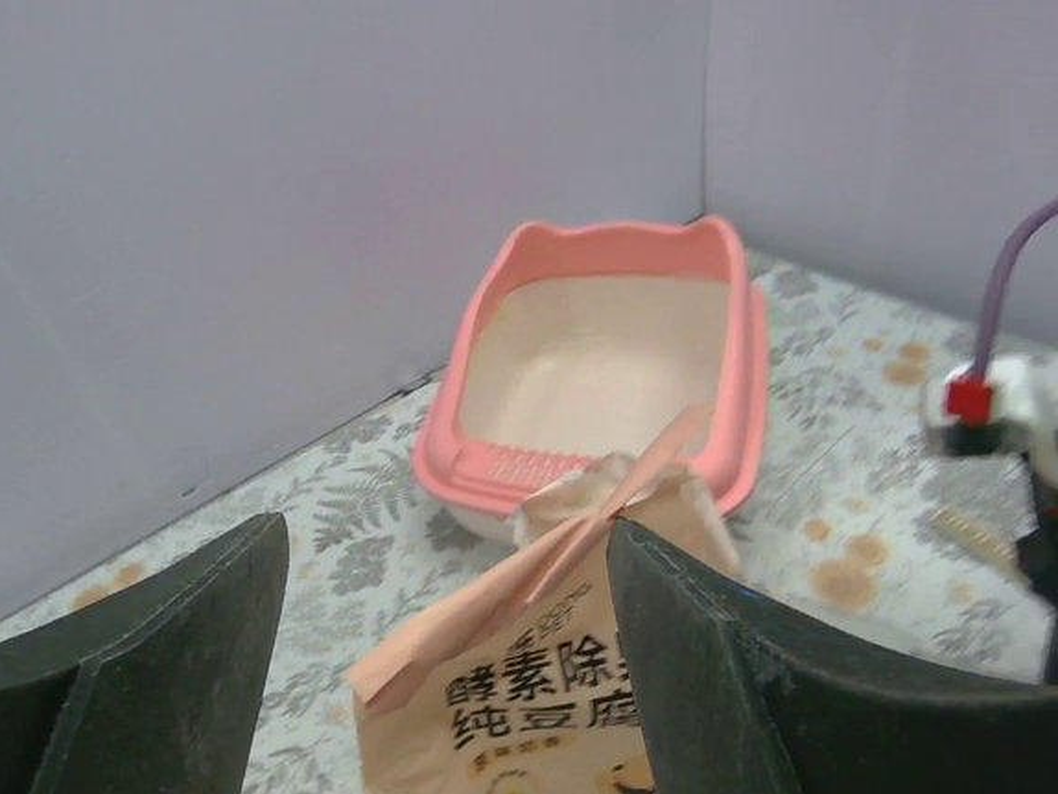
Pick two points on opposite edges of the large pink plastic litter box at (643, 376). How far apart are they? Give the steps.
Physical span ~ 27.8 cm
Edges: (441, 385), (767, 372)
Span in the image = sqrt((767 - 441)**2 + (385 - 372)**2) = 326 px
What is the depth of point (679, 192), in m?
0.984
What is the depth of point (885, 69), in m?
0.736
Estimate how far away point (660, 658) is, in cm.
11.4
